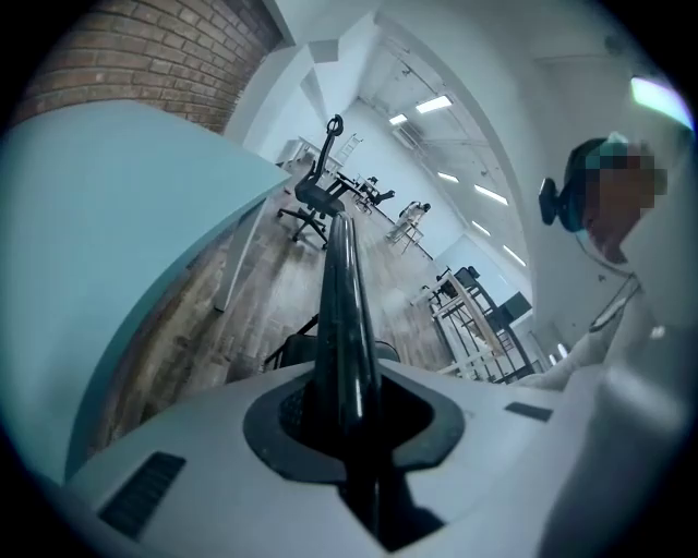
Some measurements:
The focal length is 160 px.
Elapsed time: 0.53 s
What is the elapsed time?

The elapsed time is 0.53 s.

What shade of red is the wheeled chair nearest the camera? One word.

Black

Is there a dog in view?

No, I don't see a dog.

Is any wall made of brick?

Yes, one is.

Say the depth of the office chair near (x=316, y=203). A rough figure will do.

1.5m

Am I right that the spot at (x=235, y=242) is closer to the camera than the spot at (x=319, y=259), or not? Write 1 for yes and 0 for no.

1

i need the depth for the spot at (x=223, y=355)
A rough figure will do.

0.6m

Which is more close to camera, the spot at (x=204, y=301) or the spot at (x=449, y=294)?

the spot at (x=204, y=301)

